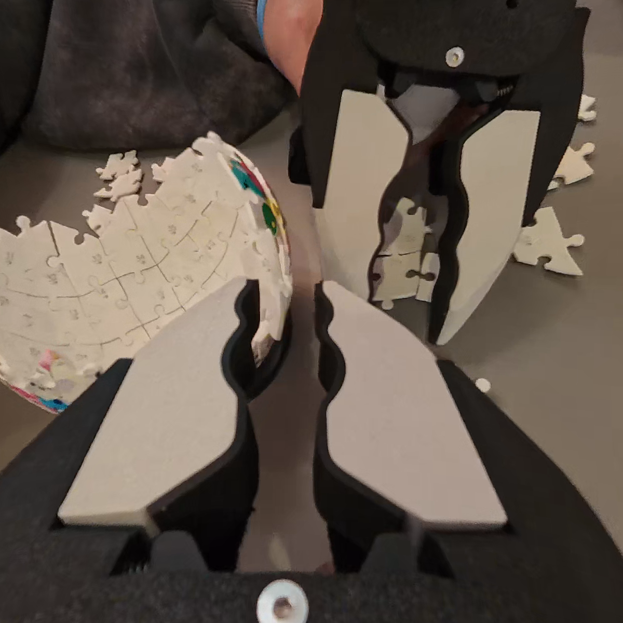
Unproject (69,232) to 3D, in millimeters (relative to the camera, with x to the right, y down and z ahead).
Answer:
(-125, -40, 209)

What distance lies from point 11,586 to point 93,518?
12 millimetres

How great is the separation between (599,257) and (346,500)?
183 mm

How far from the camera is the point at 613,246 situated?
0.195 metres

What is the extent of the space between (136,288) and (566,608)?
0.223m

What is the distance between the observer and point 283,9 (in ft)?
0.672

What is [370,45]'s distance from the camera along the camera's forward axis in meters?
0.141

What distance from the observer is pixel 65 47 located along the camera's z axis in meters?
0.332

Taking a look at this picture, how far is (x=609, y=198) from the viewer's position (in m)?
0.207

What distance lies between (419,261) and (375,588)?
0.184 metres

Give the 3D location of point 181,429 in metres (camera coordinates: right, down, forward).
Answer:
(-0.024, 0.022, 0.075)

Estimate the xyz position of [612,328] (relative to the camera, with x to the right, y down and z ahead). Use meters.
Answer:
(0.123, 0.008, 0.179)

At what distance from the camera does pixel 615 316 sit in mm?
182

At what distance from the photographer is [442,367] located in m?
0.093

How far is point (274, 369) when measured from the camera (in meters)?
0.212

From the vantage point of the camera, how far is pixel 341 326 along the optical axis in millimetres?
104

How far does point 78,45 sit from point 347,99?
30.7 centimetres
